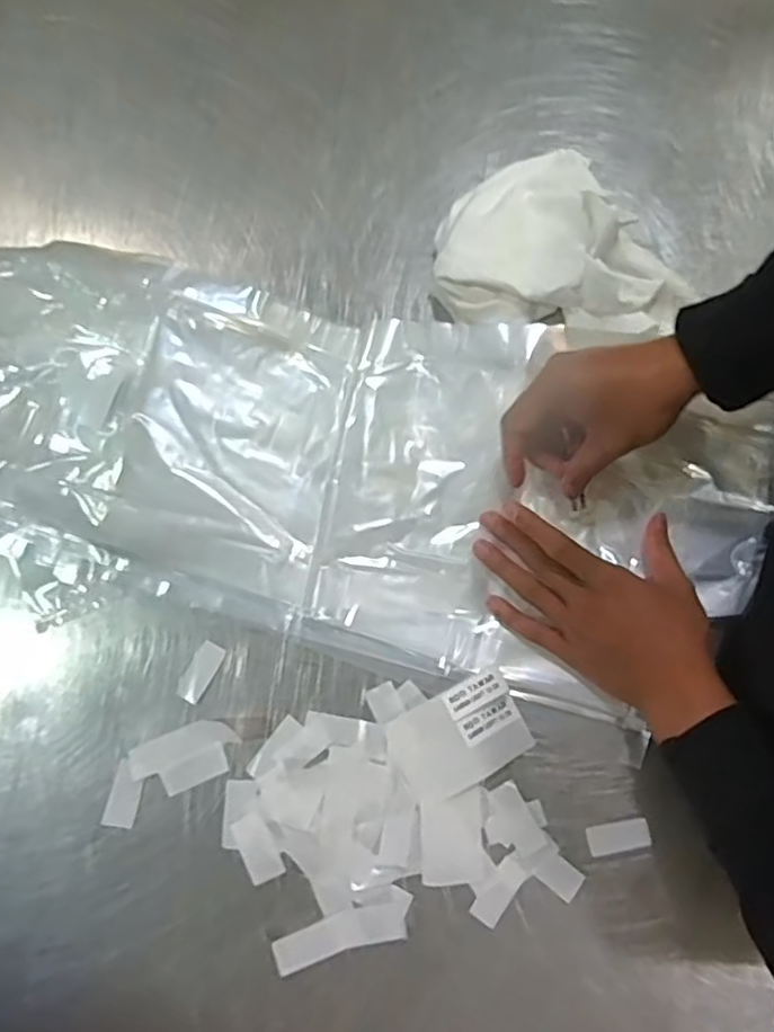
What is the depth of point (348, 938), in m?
0.469
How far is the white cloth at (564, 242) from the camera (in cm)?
53.7
